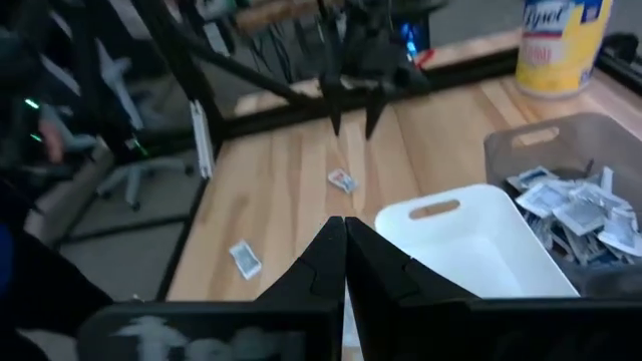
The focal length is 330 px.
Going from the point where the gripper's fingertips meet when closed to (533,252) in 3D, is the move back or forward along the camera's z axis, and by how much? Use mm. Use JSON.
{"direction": "forward", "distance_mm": 188}

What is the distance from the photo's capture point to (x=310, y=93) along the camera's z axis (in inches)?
27.73

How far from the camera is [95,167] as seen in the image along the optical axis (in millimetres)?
2776

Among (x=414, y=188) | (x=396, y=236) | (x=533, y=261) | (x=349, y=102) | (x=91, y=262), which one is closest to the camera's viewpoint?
(x=533, y=261)

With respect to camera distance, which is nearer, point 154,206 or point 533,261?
point 533,261

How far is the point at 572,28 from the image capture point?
462 millimetres

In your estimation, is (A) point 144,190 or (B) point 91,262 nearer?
(B) point 91,262

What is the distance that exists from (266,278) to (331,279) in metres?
0.39

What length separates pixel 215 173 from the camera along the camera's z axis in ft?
2.14

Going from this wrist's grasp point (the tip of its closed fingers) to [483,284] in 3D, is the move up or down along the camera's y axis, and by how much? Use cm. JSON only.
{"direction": "down", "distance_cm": 9.6}

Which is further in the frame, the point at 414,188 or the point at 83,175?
the point at 83,175

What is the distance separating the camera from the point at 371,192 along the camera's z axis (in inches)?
19.64

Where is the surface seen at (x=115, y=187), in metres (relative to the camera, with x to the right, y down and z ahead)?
(-1.528, 0.068, 2.435)

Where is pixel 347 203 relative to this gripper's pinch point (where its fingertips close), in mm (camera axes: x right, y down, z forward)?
(33, 20, 388)

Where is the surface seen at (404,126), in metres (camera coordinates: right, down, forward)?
(0.157, -0.094, 0.597)

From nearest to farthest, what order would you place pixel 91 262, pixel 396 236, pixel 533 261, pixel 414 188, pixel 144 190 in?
pixel 533 261
pixel 396 236
pixel 414 188
pixel 91 262
pixel 144 190

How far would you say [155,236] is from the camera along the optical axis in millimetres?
1884

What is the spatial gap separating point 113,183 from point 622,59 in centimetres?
278.3

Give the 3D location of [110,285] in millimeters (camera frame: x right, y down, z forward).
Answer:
(-1093, 564, 1695)

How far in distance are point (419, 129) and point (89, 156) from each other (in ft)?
10.86

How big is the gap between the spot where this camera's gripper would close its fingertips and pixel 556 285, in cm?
25.8

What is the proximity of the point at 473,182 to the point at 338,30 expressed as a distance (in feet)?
0.93

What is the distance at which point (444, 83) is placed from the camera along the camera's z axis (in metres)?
0.65

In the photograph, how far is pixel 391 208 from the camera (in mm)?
360

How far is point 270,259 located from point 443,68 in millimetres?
519

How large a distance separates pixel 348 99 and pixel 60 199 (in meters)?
2.84

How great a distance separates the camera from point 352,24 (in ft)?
1.39
